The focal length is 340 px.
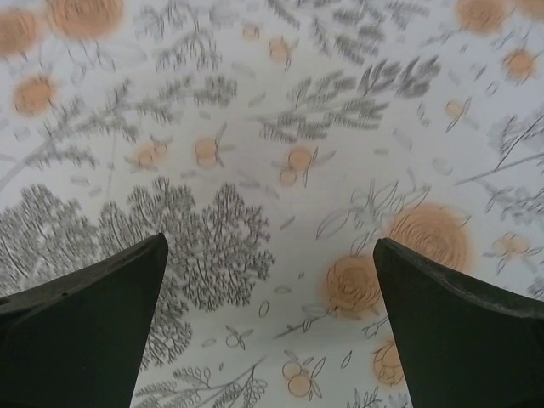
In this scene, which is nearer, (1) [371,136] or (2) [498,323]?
(2) [498,323]

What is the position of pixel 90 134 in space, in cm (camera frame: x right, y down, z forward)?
(-9.3, -3.4, 16.8)

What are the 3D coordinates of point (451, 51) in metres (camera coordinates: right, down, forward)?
(0.100, -0.085, 0.186)

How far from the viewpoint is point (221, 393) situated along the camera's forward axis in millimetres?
150

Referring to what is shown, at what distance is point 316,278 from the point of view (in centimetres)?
16.1

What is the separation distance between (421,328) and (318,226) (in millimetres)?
72

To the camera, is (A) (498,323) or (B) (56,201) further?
(B) (56,201)

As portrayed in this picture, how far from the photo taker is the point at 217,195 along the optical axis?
0.165 meters

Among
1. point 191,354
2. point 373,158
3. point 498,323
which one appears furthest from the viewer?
point 373,158

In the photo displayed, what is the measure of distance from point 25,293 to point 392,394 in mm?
151

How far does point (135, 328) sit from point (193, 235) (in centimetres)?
5.3

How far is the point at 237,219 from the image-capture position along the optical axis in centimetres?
16.4

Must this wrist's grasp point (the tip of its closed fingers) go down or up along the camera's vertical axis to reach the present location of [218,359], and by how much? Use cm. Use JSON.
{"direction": "down", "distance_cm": 5.3}

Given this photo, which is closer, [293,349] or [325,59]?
[293,349]

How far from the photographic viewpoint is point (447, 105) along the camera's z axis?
0.180 meters

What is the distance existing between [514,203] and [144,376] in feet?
0.658

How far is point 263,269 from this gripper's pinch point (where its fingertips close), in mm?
17

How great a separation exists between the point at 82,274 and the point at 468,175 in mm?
179

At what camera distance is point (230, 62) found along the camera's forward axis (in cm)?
17.8

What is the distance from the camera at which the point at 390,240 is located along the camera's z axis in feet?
0.463

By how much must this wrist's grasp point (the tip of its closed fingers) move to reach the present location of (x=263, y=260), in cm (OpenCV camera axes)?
(-0.3, 0.9, 1.2)

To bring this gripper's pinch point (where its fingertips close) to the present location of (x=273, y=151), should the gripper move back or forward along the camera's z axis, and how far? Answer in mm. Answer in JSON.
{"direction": "forward", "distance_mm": 21}

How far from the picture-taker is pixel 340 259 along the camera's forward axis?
6.41 inches

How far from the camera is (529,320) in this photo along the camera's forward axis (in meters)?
0.060

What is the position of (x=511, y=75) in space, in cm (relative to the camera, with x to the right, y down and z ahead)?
(13.3, -7.1, 18.5)

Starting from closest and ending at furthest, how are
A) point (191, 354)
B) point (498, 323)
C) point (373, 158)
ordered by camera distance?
point (498, 323), point (191, 354), point (373, 158)

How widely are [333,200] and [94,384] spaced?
0.399 feet
